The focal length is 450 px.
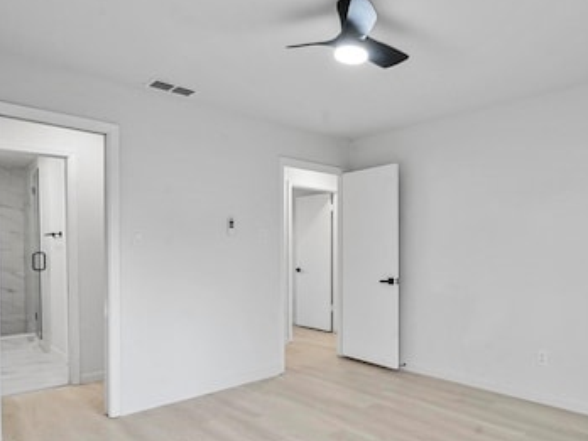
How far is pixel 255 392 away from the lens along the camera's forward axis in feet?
13.2

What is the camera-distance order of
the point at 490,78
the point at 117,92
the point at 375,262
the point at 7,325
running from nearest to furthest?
1. the point at 490,78
2. the point at 117,92
3. the point at 375,262
4. the point at 7,325

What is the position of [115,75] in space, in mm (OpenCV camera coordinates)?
(-1241, -1041, 3652)

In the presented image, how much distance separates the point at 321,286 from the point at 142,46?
15.1ft

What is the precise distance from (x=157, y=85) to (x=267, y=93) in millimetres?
830

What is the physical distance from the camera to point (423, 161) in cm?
445

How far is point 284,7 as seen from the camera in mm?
2523

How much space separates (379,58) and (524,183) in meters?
1.91

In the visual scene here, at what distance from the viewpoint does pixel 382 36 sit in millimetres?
2743

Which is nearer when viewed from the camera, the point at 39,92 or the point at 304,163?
the point at 39,92

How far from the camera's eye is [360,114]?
430 centimetres

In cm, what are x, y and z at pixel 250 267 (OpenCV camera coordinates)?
(-37, 47, 446)

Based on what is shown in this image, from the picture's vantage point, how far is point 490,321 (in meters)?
3.71

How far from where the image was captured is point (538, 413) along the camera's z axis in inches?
122

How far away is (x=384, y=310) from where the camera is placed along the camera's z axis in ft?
15.1

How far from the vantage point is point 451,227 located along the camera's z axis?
4.11 meters

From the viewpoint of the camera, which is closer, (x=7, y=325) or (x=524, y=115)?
(x=524, y=115)

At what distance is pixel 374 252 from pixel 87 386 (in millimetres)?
3050

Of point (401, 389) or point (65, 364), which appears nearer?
point (401, 389)

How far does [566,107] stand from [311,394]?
3.22 meters

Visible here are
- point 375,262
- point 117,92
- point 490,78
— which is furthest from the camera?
point 375,262

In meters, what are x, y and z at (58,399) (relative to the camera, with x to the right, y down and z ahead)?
(-1.94, 1.54, 4.13)

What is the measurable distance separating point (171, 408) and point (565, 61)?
3.96 m
